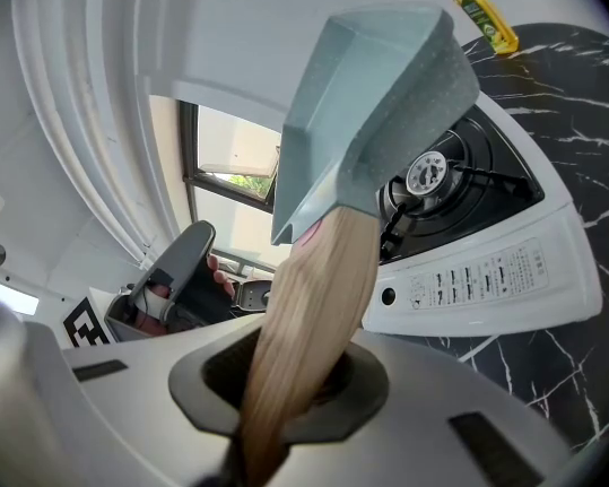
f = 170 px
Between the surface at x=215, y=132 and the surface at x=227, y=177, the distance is 0.478 meters.
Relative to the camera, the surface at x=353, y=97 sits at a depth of 0.124 meters.
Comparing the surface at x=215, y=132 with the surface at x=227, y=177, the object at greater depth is the surface at x=227, y=177.
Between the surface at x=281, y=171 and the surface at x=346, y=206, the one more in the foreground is the surface at x=346, y=206.
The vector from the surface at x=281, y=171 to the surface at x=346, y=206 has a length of 0.123 meters.
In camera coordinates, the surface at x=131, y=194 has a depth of 0.968 meters.
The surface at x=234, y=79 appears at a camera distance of 0.546 meters.
